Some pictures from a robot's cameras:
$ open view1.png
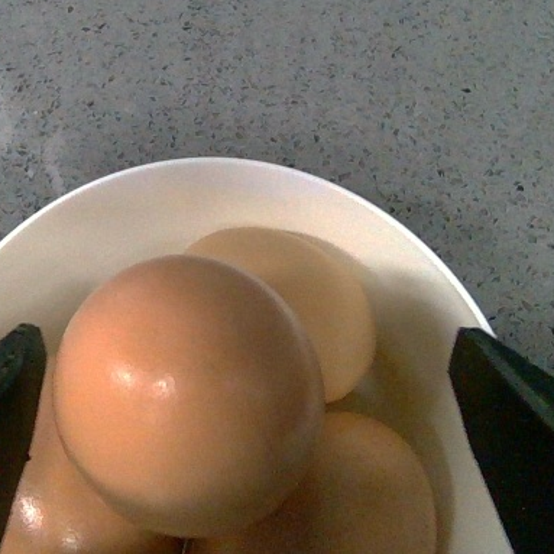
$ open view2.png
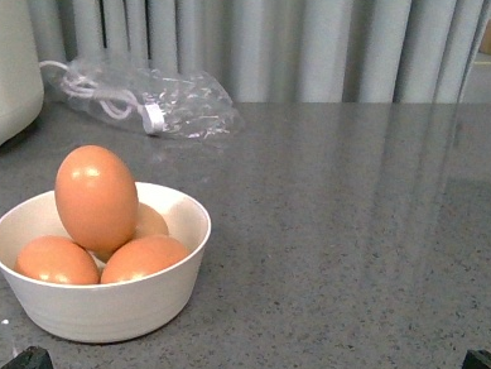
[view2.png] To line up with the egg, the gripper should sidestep left.
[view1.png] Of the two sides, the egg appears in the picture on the left.
